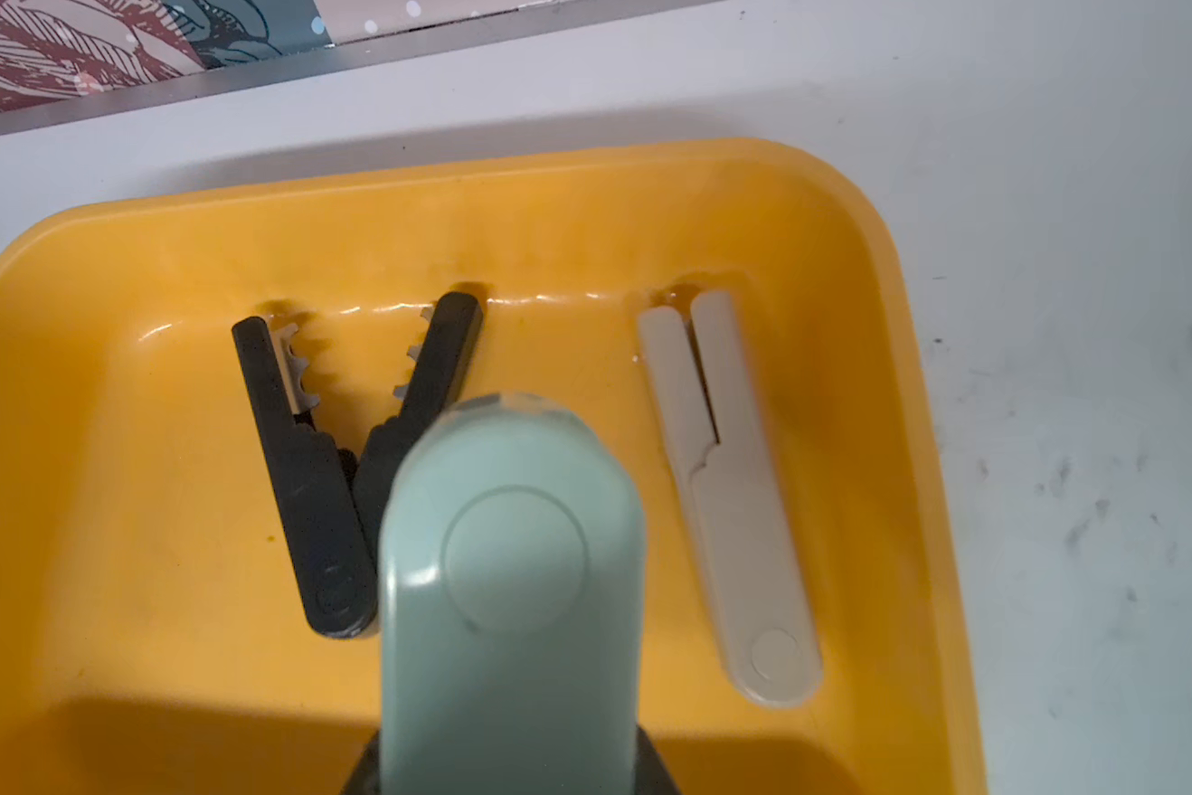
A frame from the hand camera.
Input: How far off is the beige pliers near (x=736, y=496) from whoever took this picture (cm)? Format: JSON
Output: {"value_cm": 21.8}
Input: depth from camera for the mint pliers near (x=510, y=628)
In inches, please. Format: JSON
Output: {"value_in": 2.8}
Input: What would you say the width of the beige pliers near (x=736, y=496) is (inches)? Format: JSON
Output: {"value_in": 1.3}
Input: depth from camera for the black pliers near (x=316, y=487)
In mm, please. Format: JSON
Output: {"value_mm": 244}
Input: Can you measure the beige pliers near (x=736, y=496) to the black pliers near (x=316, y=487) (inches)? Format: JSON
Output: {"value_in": 6.3}
